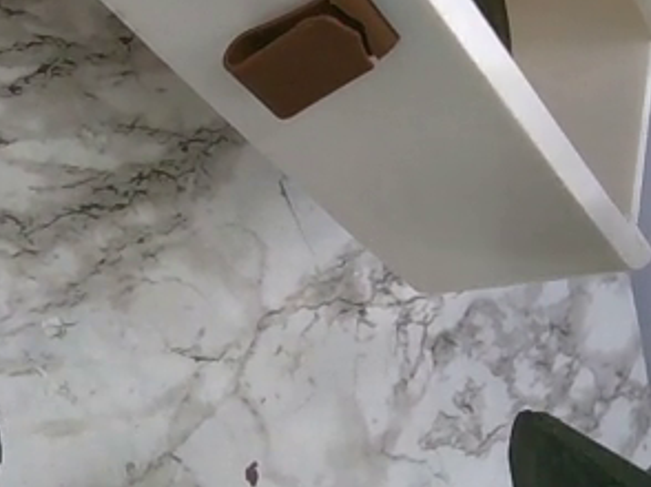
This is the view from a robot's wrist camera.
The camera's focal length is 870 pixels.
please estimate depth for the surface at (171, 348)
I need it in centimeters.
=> about 31.7 cm
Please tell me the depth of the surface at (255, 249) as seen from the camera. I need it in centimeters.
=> about 36.1 cm
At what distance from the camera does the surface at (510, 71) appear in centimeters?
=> about 21.8 cm
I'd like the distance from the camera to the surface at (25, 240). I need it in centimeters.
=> about 27.7 cm
